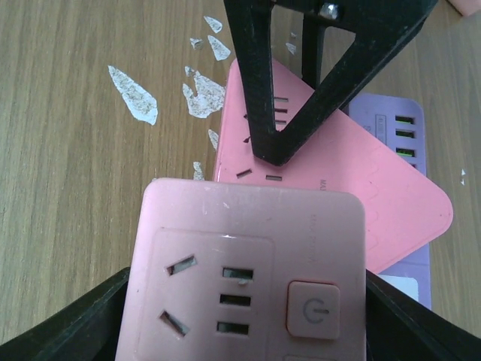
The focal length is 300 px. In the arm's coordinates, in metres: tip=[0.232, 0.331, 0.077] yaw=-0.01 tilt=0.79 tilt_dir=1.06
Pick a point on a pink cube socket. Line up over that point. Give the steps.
Pink cube socket: pixel (248, 286)
Where the gripper would land: (243, 282)
Error right in the picture ≈ -0.009 m
Error up in the picture ≈ 0.002 m
Picture right, in the arm's axes = (cos(yaw), sin(yaw)) = (cos(-0.01), sin(-0.01)) = (1.000, -0.010)
Picture up, in the arm's axes = (-sin(yaw), cos(yaw)) = (0.010, 1.000)
Move = error right * picture right + error up * picture up = -0.009 * (1.000, -0.010) + 0.002 * (0.010, 1.000) = (-0.009, 0.002) m
New position = tip + move = (0.232, 0.331) + (-0.009, 0.002) = (0.223, 0.333) m
Distance to move = sqrt((-0.009)^2 + 0.002^2) = 0.009 m
Already lined up (within 0.02 m)? 0.009 < 0.02, so yes
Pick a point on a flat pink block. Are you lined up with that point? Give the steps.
Flat pink block: pixel (338, 180)
Where the gripper would land: (243, 282)
Error right in the picture ≈ 0.059 m
Error up in the picture ≈ 0.042 m
Picture right, in the arm's axes = (cos(yaw), sin(yaw)) = (cos(-0.01), sin(-0.01)) = (1.000, -0.010)
Picture up, in the arm's axes = (-sin(yaw), cos(yaw)) = (0.010, 1.000)
Move = error right * picture right + error up * picture up = 0.059 * (1.000, -0.010) + 0.042 * (0.010, 1.000) = (0.059, 0.041) m
New position = tip + move = (0.232, 0.331) + (0.059, 0.041) = (0.291, 0.372) m
Distance to move = sqrt(0.059^2 + 0.041^2) = 0.072 m
Lined up (within 0.02 m)? 0.072 >= 0.02, so no
